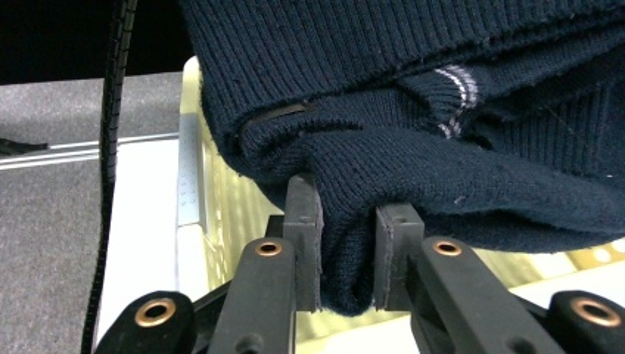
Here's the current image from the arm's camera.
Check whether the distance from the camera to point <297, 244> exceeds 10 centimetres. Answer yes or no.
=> No.
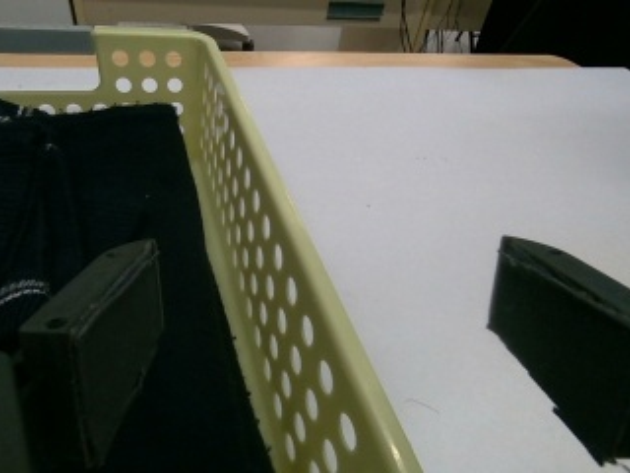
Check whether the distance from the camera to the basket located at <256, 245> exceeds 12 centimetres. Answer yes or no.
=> Yes.
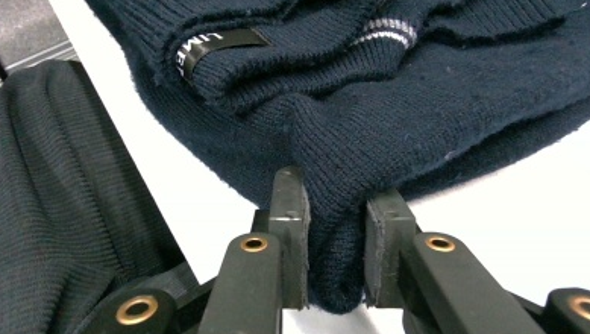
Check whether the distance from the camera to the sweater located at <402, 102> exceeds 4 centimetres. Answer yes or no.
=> Yes.
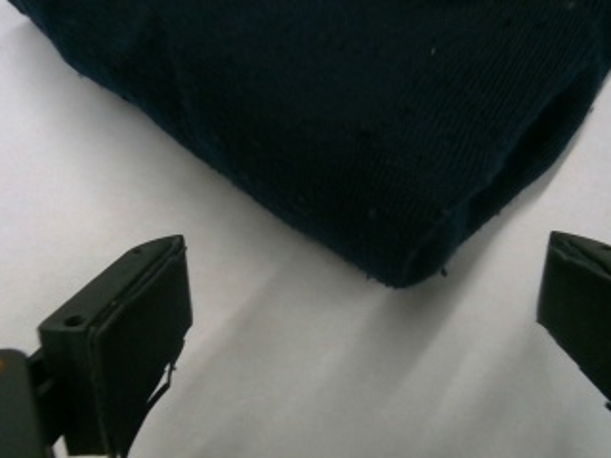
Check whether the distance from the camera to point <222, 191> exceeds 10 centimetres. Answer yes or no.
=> Yes.
